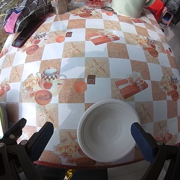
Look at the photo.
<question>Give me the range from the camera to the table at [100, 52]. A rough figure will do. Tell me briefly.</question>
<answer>Close to 25 cm.</answer>
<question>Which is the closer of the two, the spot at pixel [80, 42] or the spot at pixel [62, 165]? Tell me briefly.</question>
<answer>the spot at pixel [62, 165]</answer>
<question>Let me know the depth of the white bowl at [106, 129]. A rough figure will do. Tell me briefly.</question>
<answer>Estimated at 20 cm.</answer>
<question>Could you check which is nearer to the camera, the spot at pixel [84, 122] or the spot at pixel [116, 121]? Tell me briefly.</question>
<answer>It's the spot at pixel [84, 122].</answer>
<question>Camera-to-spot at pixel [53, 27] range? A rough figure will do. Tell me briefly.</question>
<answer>Its depth is about 27 cm.</answer>
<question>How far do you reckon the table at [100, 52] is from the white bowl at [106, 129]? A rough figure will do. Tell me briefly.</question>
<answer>Somewhere around 20 cm.</answer>
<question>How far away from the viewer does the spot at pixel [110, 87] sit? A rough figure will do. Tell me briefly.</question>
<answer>Looks like 23 cm.</answer>
